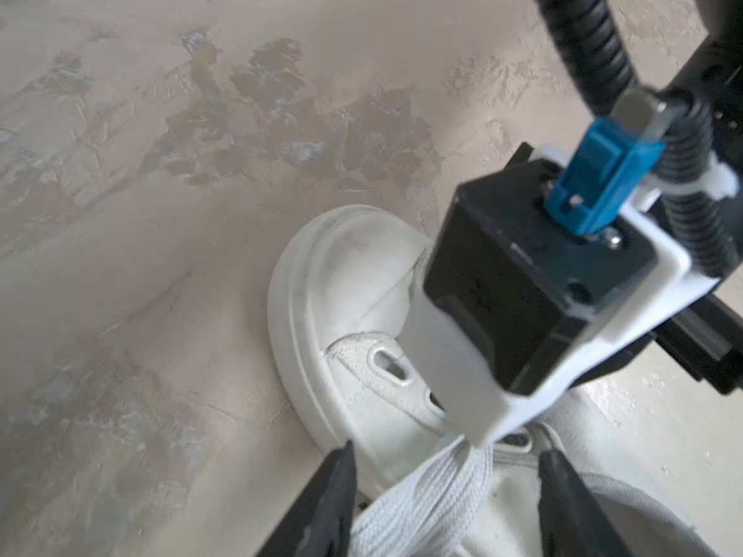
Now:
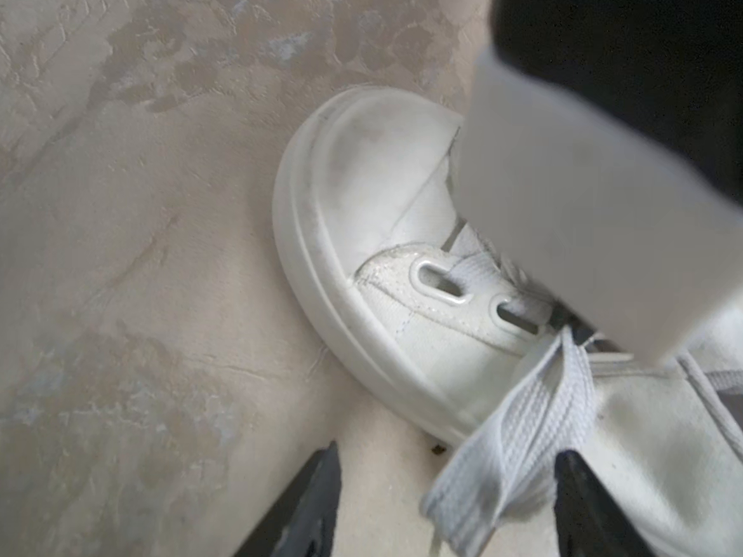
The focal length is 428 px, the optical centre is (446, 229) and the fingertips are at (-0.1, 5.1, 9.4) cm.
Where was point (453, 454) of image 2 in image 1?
[375, 496]
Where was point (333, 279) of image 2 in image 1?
[309, 350]
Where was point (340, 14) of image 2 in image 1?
[352, 131]
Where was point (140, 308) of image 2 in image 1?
[145, 342]
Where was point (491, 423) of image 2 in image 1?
[407, 483]
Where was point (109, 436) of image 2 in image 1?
[98, 446]
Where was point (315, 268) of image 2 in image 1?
[297, 338]
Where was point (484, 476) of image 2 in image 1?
[395, 522]
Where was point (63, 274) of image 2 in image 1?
[90, 303]
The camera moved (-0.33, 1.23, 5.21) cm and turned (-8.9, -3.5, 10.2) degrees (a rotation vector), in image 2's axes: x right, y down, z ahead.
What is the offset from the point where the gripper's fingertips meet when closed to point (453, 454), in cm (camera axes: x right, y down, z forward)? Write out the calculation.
Same point in image 1: (375, 496)
Lens distortion: small, but non-square pixels can throw off triangulation
Estimated depth ~ 10.6 cm
Right of the camera ~ 0.2 cm
Down from the camera ~ 5.2 cm
Offset = (right, down, depth) - fingertips = (0.2, 5.2, 10.6) - (-0.1, 5.1, 9.4) = (0.3, 0.1, 1.2) cm
Between the fingers? maybe
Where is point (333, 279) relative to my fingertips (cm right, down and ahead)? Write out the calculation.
Same point in image 1: (309, 350)
Lens distortion: small, but non-square pixels can throw off triangulation
Estimated depth ~ 13.2 cm
Right of the camera = (x - centre x) * depth / focal length = (333 - 446) * 13.2 / 428 = -3.5 cm
Down from the camera = (y - centre y) * depth / focal length = (279 - 229) * 13.2 / 428 = 1.5 cm
Offset = (right, down, depth) - fingertips = (-3.5, 1.5, 13.2) - (-0.1, 5.1, 9.4) = (-3.4, -3.6, 3.8) cm
Between the fingers? no
